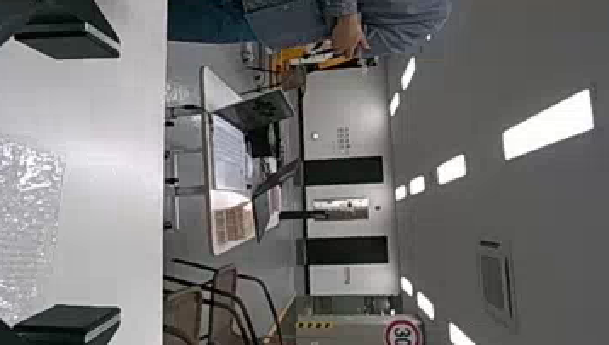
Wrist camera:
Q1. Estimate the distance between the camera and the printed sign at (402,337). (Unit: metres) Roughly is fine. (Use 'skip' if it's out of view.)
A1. 4.4 metres

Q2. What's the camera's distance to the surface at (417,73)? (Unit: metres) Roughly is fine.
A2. 7.0 metres

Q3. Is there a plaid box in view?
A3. no

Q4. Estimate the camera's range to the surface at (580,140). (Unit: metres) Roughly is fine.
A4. 2.5 metres

